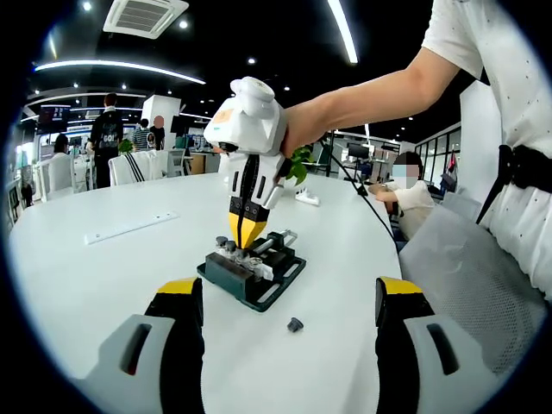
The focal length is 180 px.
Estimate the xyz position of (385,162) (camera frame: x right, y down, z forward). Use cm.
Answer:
(282.3, -112.7, 445.5)

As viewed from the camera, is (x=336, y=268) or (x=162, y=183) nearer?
(x=336, y=268)

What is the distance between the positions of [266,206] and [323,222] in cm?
38.2

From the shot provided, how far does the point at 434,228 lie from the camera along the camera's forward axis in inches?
11.95

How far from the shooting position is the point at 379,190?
1.105 meters

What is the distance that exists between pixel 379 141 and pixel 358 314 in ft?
19.510

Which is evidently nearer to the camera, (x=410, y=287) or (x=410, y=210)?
(x=410, y=287)

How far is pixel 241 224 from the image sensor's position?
240 mm

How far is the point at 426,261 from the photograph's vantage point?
0.919 ft

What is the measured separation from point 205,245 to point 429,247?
1.582 ft

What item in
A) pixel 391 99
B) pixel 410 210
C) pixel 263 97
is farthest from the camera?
pixel 410 210

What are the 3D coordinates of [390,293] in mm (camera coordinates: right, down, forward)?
(58, 50, 79)

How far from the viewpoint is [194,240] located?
36.2 centimetres

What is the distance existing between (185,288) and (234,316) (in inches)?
5.83

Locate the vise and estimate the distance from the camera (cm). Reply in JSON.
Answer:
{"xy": [249, 281], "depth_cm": 22.0}

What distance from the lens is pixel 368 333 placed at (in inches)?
6.95

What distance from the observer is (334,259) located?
365mm

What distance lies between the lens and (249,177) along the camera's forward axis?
0.234 meters
